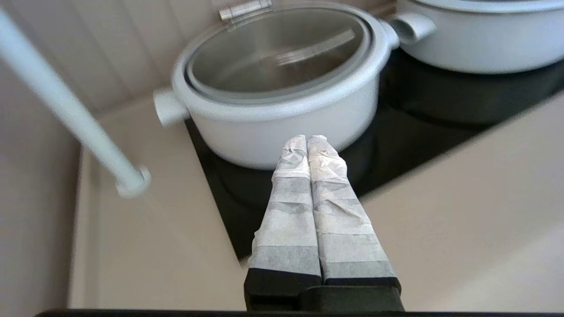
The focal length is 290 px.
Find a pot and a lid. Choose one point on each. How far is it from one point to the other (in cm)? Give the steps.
Pot: pixel (276, 73), depth ≈ 58.4 cm
Lid: pixel (280, 54), depth ≈ 58.7 cm
Gap in the image plane ≈ 4.1 cm
Depth gap = 58.7 - 58.4 = 0.3 cm
Total distance = √(gap in the image plane² + depth gap²) = √(4.1² + 0.3²) = 4.1 cm
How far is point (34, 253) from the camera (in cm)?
35.5
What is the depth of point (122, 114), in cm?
61.2
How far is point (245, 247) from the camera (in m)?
0.358
